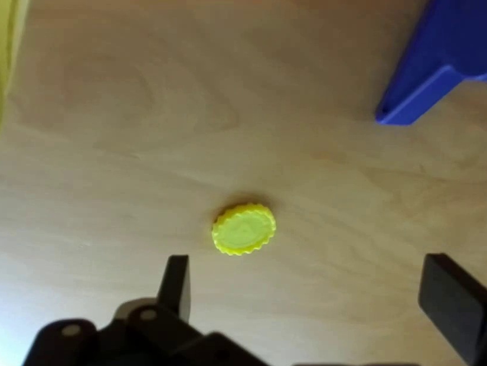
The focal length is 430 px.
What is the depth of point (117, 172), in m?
0.171
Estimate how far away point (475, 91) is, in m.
0.191
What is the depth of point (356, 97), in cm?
17.6
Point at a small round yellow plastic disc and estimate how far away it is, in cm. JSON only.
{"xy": [244, 229], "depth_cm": 20.9}
